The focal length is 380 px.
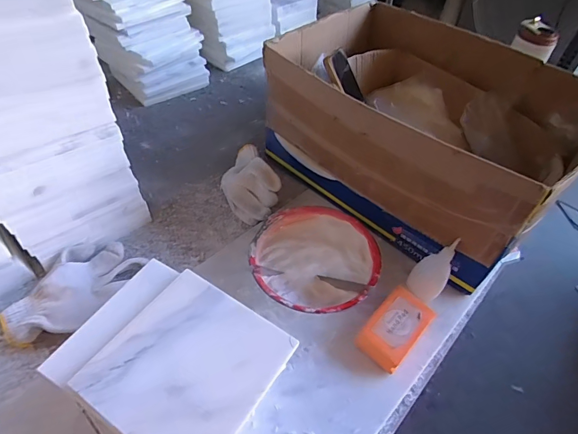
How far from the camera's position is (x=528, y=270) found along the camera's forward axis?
139.6 centimetres

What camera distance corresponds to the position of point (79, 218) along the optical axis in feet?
1.677

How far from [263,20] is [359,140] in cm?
55.7

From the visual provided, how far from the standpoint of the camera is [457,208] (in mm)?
439

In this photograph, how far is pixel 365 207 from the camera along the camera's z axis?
1.816 feet

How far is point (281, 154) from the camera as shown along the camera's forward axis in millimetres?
646

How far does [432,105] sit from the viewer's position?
0.656 m

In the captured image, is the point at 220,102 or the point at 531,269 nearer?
the point at 220,102

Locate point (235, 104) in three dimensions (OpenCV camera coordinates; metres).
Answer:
(-0.111, -0.237, 0.816)

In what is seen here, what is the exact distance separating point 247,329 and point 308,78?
0.320 metres

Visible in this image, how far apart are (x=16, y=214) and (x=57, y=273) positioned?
0.278ft

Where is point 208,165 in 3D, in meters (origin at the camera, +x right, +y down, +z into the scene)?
(-0.144, -0.092, 0.691)

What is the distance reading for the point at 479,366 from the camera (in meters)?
1.209

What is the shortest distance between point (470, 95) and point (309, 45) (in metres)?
0.271

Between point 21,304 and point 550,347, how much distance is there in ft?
4.682

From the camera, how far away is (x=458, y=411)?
3.715 feet

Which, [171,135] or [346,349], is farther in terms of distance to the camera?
[171,135]

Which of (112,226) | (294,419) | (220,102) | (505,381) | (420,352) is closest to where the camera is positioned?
(294,419)

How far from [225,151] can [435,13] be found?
1.987 metres

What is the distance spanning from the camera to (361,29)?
68.0 cm

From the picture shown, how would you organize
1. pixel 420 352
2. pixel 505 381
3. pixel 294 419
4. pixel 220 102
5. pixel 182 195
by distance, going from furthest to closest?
pixel 505 381 → pixel 220 102 → pixel 182 195 → pixel 420 352 → pixel 294 419

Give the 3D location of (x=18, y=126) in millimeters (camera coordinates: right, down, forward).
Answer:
(-273, -91, 400)
